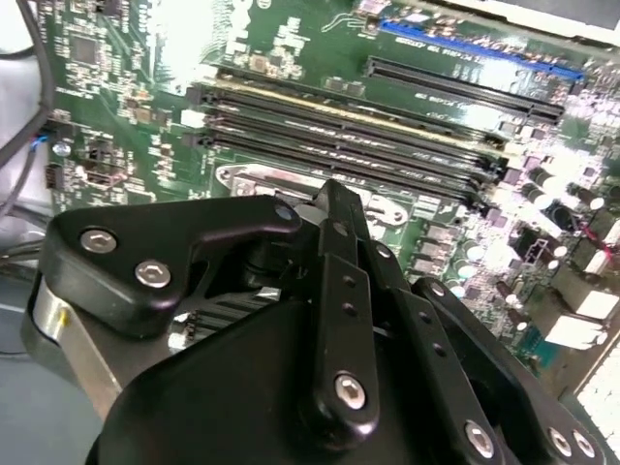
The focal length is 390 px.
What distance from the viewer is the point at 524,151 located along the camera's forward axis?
0.186 metres

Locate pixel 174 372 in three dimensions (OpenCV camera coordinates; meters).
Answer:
(-0.021, 0.022, 0.060)

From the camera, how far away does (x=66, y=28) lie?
0.579ft

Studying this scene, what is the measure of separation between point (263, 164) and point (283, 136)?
1.8cm

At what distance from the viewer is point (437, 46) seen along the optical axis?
169 millimetres

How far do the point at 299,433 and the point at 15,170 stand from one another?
0.247 m

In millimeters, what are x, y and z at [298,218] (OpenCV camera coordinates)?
(-3, -4, 114)

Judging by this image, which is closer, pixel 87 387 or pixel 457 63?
pixel 87 387

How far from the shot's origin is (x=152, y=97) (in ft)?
0.615

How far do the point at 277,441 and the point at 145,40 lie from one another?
18.3 centimetres

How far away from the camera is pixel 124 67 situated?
7.17 inches

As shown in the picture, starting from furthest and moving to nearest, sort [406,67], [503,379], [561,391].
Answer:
[561,391]
[406,67]
[503,379]

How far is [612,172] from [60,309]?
0.766 ft

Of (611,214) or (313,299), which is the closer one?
(313,299)

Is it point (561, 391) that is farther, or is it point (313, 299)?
point (561, 391)

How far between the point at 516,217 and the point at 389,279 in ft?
0.425

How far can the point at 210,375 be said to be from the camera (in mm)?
62

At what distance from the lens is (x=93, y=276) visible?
66 mm

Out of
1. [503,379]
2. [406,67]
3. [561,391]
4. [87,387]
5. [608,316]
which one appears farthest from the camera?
[561,391]

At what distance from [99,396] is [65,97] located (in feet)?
0.586

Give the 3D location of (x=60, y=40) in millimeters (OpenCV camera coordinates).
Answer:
(-117, -90, 179)

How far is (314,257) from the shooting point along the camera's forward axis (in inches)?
4.04

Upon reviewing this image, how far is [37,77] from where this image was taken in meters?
0.197
